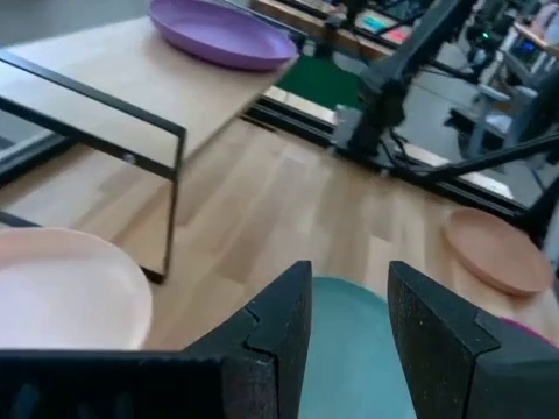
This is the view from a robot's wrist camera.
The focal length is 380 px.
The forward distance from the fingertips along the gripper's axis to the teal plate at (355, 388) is 182 mm.
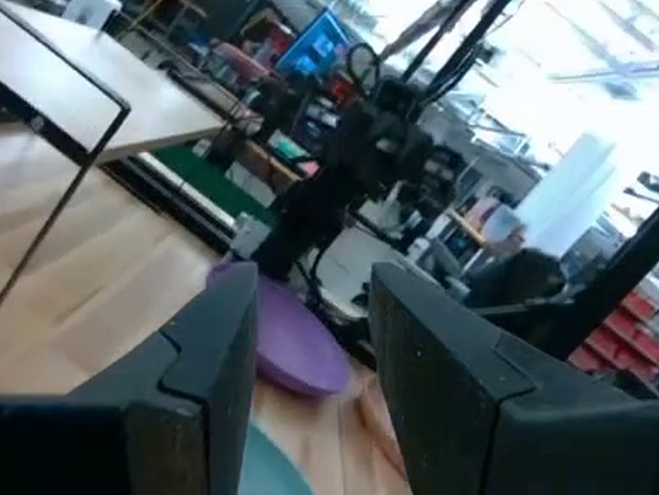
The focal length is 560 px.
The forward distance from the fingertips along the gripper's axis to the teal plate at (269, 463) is 227 mm.
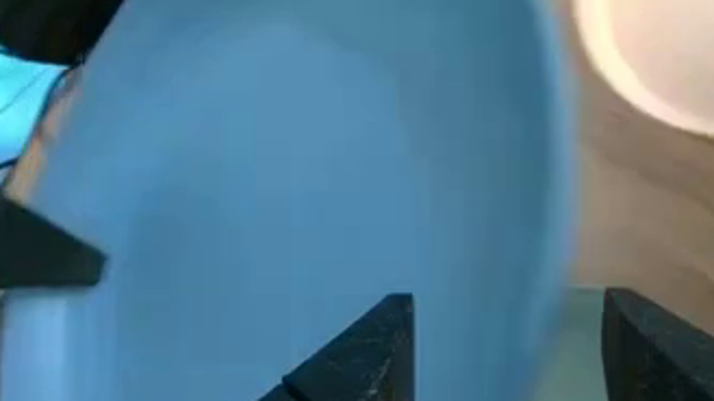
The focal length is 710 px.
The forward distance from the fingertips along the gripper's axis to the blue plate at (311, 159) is 90 mm.
